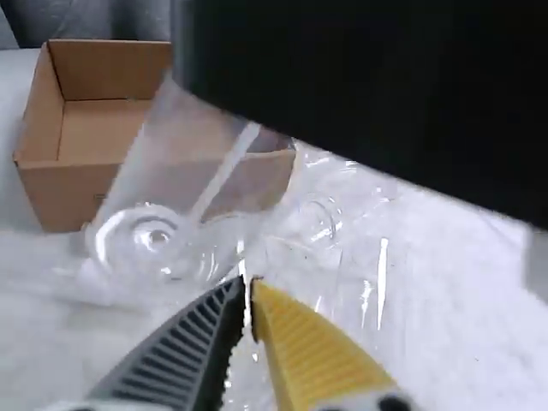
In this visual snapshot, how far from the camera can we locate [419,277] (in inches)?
10.32

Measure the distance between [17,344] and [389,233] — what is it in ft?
0.803

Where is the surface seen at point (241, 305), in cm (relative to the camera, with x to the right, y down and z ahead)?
(-1.1, 3.0, 12.0)

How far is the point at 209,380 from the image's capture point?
89 millimetres

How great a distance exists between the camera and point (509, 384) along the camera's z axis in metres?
0.215

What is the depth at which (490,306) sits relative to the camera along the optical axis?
0.810 feet

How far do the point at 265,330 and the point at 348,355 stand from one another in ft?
0.082

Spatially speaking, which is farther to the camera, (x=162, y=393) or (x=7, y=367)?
(x=7, y=367)

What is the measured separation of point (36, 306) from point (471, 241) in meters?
0.293

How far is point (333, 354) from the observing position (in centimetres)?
9.3

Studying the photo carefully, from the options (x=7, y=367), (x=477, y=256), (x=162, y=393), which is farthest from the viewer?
(x=477, y=256)

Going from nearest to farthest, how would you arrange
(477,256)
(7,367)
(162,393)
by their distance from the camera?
(162,393) < (7,367) < (477,256)

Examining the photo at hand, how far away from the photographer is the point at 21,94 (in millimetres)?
361

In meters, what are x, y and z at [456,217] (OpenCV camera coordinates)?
(0.143, 0.007, 0.305)

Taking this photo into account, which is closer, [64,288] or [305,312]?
[305,312]

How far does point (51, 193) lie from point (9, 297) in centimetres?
6.7

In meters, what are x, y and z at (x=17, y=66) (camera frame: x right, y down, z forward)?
(-0.263, -0.144, 0.394)

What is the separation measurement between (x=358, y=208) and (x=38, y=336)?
228 millimetres

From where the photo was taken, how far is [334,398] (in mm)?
80

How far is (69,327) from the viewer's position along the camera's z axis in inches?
8.65

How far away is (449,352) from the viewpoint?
0.739 ft

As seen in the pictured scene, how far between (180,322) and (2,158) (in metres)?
0.286

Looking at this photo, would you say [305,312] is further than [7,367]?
No
